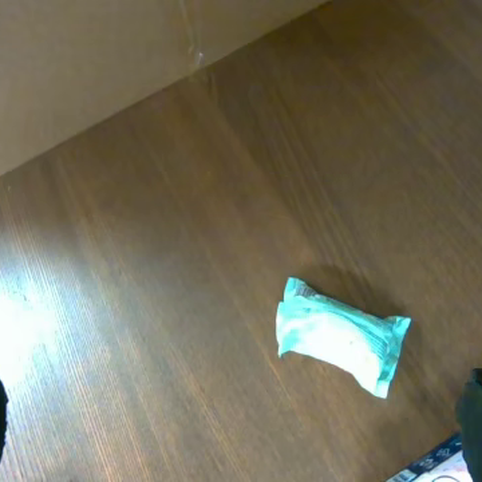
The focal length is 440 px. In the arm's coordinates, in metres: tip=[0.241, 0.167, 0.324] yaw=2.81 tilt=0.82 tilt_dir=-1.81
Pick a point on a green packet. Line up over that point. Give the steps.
Green packet: at (330, 332)
Going straight down, the gripper lands at: (281, 403)
Offset right in the picture ≈ 0.045 m
Offset up in the picture ≈ 0.060 m
Picture right, in the arm's axes = (cos(yaw), sin(yaw)) = (cos(2.81), sin(2.81)) = (-0.946, 0.326)
Picture up, in the arm's axes = (-sin(yaw), cos(yaw)) = (-0.326, -0.946)
Move = offset right * picture right + offset up * picture up = 0.045 * (-0.946, 0.326) + 0.060 * (-0.326, -0.946) = (-0.062, -0.042) m
New position = tip + move = (0.241, 0.167) + (-0.062, -0.042) = (0.179, 0.125) m
Distance to move = sqrt((-0.062)^2 + (-0.042)^2) = 0.075 m
Lined up before moving (within 0.02 m)? 0.075 >= 0.02, so no
